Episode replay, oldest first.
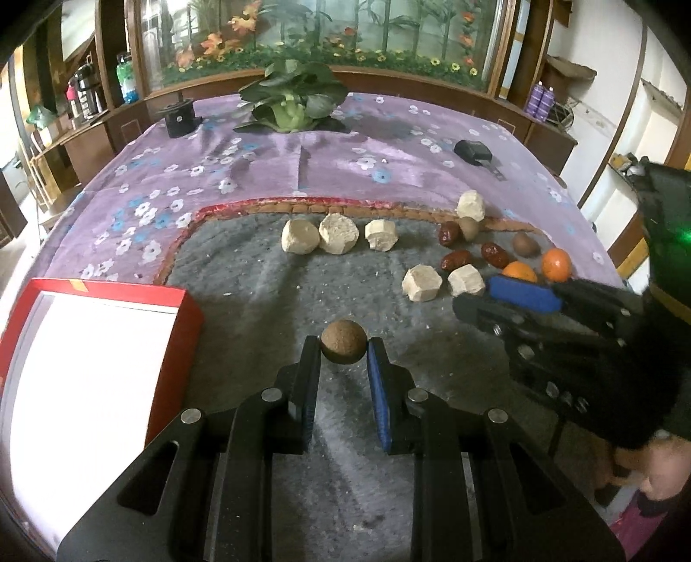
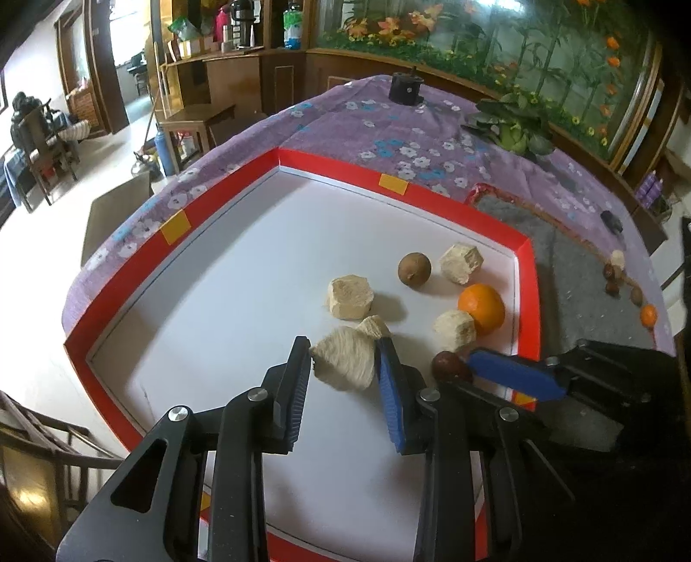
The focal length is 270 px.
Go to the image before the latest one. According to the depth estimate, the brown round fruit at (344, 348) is 11 centimetres from the camera.
